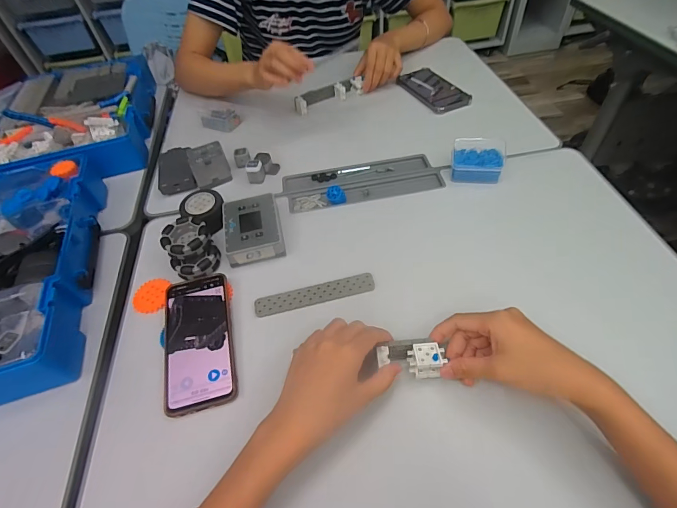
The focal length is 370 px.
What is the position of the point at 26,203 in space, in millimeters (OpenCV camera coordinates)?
(-442, -71, 520)

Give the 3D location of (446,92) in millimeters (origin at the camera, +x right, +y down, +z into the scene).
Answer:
(210, -316, 715)

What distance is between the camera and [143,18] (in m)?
1.293

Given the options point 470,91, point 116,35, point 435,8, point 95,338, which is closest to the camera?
point 95,338

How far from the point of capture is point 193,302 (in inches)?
17.61

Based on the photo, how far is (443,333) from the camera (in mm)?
384

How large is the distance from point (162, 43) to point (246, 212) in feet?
3.582

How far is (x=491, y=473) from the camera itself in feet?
1.135

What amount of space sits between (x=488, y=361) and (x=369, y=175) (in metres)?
0.359

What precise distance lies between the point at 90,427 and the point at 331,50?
0.910m

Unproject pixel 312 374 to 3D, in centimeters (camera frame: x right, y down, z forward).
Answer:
(-2.2, 10.5, 31.9)

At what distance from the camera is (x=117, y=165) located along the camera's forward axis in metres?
0.631

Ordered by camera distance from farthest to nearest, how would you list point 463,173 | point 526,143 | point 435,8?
1. point 435,8
2. point 526,143
3. point 463,173

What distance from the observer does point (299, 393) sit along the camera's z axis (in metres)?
0.314

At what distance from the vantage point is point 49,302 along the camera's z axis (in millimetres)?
411

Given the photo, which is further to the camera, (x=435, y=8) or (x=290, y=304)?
(x=435, y=8)

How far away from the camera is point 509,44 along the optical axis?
2.029 m

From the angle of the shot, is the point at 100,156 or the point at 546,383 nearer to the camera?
the point at 546,383

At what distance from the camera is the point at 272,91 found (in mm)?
758

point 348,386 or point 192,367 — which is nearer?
point 348,386

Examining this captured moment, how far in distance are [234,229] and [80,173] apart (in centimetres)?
26.5

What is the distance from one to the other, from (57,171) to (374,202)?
0.492m

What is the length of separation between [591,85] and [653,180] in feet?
2.542
